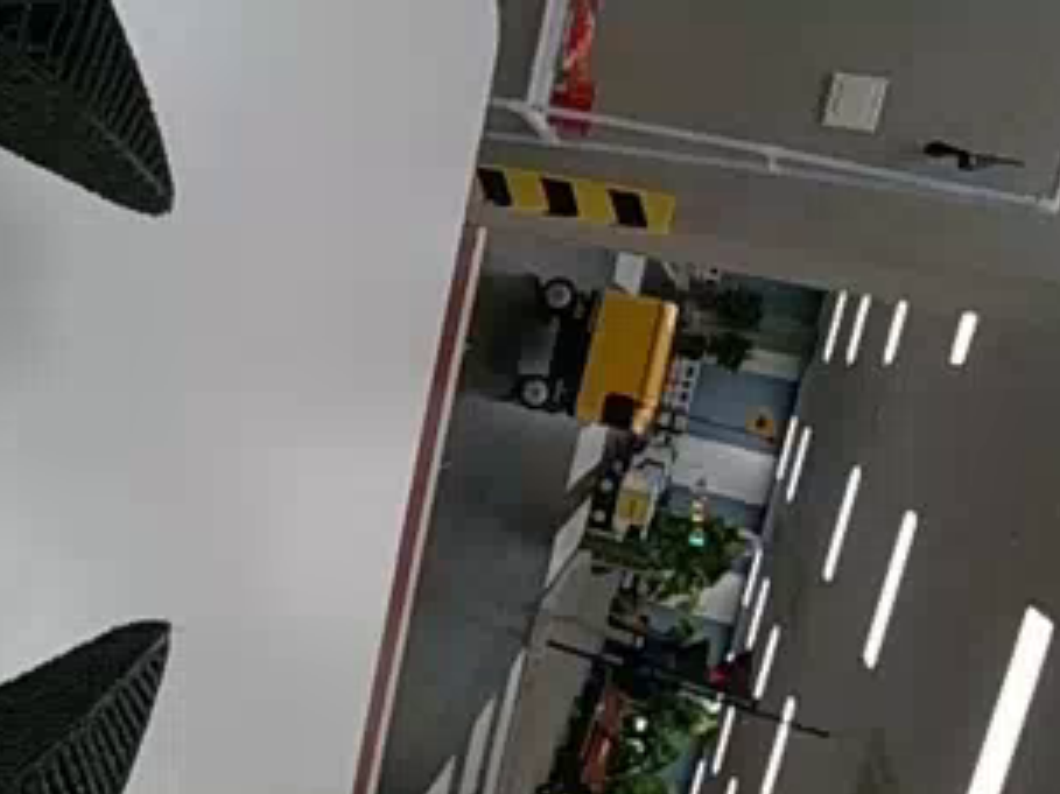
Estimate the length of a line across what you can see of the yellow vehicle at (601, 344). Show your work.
Real span ≈ 71.3 cm
Endpoints: (582, 421), (614, 292)
Apparent span = sqrt((614 - 582)^2 + (421 - 292)^2) = 133 px
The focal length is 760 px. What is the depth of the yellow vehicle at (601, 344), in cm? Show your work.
Distance = focal length * real span / apparent span = 760 * 71.3 / 133 = 407.4 cm
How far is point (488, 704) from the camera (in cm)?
548.0
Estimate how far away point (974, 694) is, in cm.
403.7
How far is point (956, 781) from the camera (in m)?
3.99
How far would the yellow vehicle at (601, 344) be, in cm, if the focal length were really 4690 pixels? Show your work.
Distance = focal length * real span / apparent span = 4690 * 71.3 / 133 = 2514.3 cm
